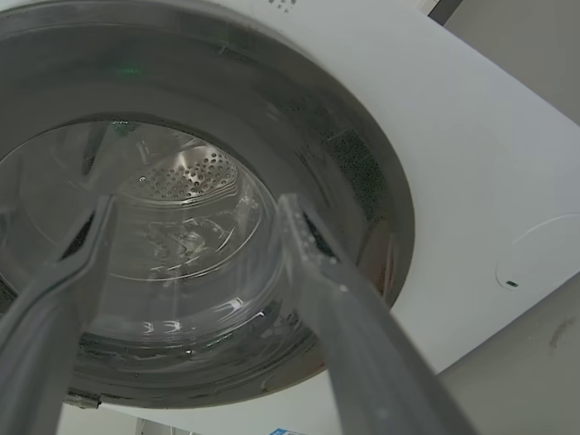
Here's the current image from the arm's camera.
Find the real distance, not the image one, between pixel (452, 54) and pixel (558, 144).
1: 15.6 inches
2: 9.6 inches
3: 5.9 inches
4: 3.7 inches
3
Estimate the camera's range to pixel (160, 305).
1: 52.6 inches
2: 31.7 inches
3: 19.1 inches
3
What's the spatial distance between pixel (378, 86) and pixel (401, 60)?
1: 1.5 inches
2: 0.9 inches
2
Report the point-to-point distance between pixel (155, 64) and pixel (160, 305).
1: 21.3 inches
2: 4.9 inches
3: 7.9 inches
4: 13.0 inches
4
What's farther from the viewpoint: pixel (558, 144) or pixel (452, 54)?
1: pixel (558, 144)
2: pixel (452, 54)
1
